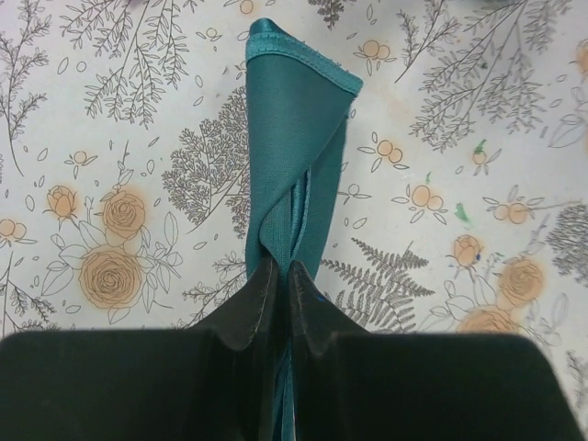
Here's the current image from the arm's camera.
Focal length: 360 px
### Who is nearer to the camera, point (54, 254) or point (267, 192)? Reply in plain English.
That's point (267, 192).

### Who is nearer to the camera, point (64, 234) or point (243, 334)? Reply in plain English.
That's point (243, 334).

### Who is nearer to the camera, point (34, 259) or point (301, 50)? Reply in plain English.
That's point (301, 50).

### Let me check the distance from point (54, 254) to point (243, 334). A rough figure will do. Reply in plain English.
Straight line: 8 inches.

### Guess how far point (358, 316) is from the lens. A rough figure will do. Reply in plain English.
Maybe 9 inches.

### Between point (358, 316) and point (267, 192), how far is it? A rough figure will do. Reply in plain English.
I'd say 5 inches.

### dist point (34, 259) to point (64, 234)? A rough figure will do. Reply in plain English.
It comes to 1 inch.

